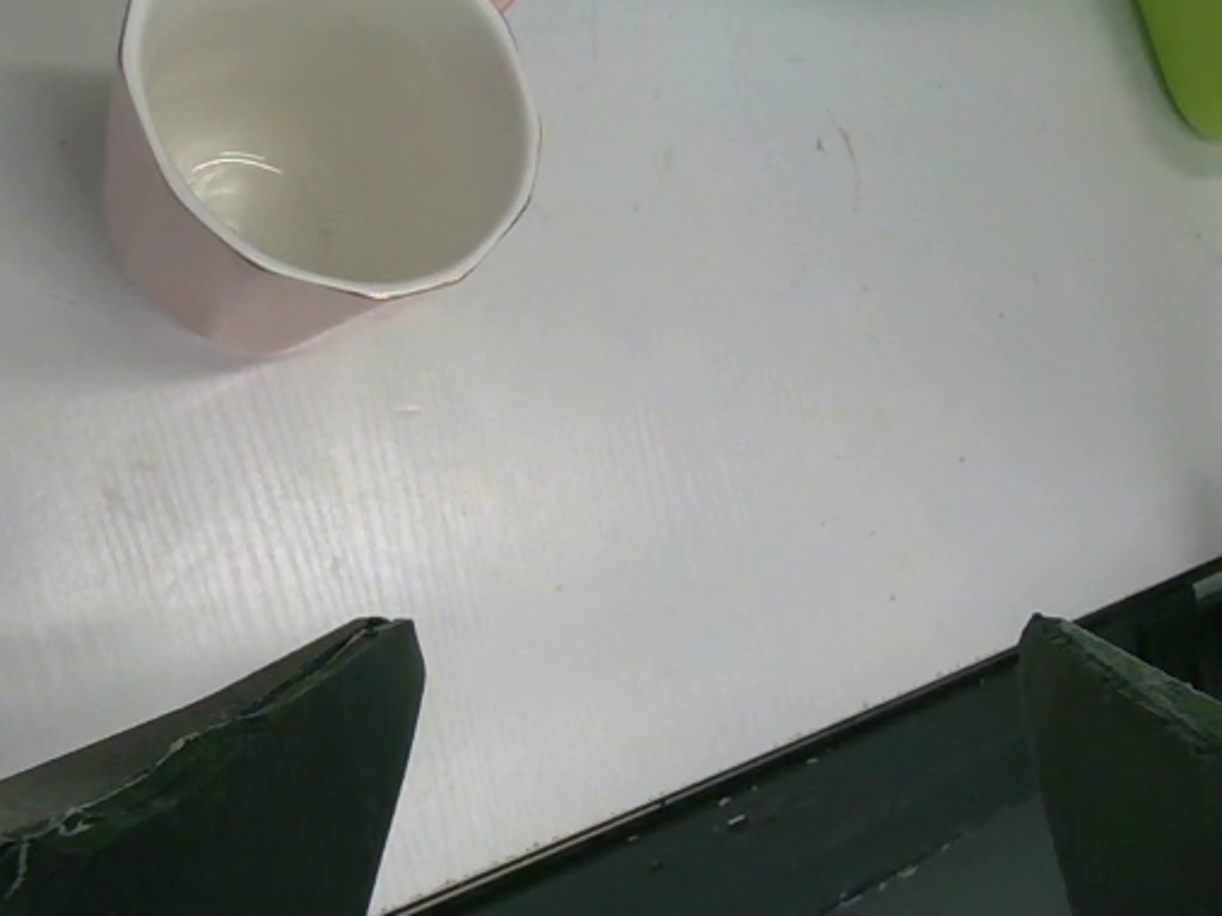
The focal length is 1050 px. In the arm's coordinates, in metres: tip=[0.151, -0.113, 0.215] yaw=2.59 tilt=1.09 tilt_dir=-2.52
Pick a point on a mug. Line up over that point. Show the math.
Mug: pixel (324, 124)
Spot straight below the gripper: (323, 621)
Error right in the picture ~ -0.015 m
Error up in the picture ~ 0.135 m
Picture right, in the arm's axes = (cos(yaw), sin(yaw)) = (cos(2.59), sin(2.59)) = (-0.852, 0.524)
Picture up, in the arm's axes = (-sin(yaw), cos(yaw)) = (-0.524, -0.852)
Move = error right * picture right + error up * picture up = -0.015 * (-0.852, 0.524) + 0.135 * (-0.524, -0.852) = (-0.058, -0.123) m
Target = tip + move = (0.151, -0.113) + (-0.058, -0.123) = (0.093, -0.236) m
Length of the move = sqrt((-0.058)**2 + (-0.123)**2) = 0.136 m
Lined up to begin with (within 0.02 m)? 0.136 >= 0.02, so no
